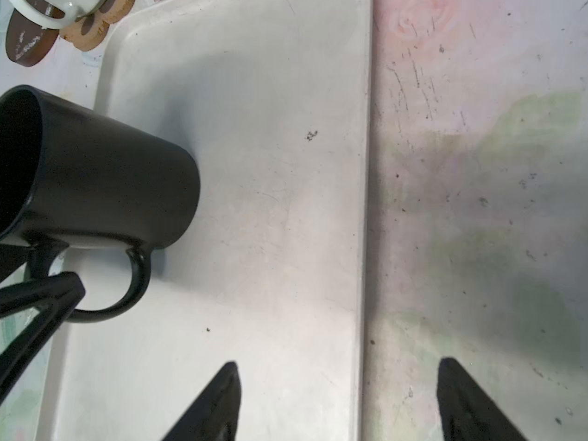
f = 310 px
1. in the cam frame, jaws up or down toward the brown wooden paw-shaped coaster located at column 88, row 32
Up.
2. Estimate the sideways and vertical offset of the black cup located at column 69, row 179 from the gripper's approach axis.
Left by 13.6 cm / up by 2.2 cm.
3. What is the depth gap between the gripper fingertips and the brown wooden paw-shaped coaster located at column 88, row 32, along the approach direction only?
31.9 cm.
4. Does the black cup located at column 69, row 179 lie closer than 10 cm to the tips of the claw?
No.
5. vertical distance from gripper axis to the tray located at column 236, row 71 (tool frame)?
Up by 5.9 cm.
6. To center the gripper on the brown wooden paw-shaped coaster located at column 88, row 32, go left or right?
Left.
